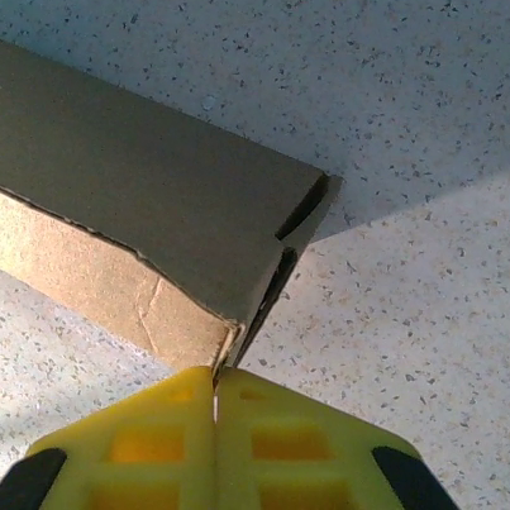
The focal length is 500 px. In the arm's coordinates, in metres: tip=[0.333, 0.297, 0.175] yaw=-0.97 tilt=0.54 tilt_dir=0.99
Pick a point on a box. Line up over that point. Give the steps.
Box: at (147, 218)
Spot straight below the gripper: (287, 290)
Gap right in the picture ~ -0.021 m
Gap up in the picture ~ 0.034 m
Picture right, in the arm's axes = (cos(yaw), sin(yaw)) = (cos(-0.97), sin(-0.97)) = (0.565, -0.825)
Picture up, in the arm's axes = (-sin(yaw), cos(yaw)) = (0.825, 0.565)
Move = gap right * picture right + gap up * picture up = -0.021 * (0.565, -0.825) + 0.034 * (0.825, 0.565) = (0.016, 0.037) m
New position = tip + move = (0.333, 0.297) + (0.016, 0.037) = (0.349, 0.334) m
Distance to move = sqrt(0.016**2 + 0.037**2) = 0.040 m
Lined up before moving (within 0.02 m)? 0.040 >= 0.02, so no
